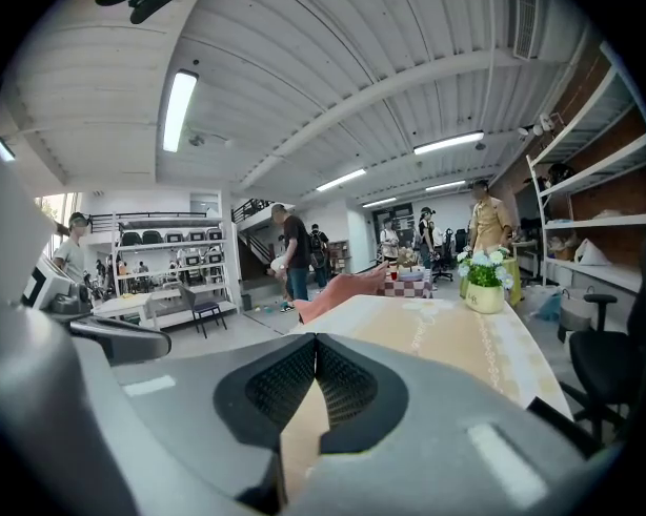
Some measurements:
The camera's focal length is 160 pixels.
> which is nearer, the point at (254, 122) or the point at (187, 325)
the point at (254, 122)
> Along the viewing direction, how far away is the point at (306, 145)?
2.45 m
> what is distance of the point at (334, 147) to the camera
2.60 m
> need distance the point at (277, 306) to the point at (187, 325)
1.73 m
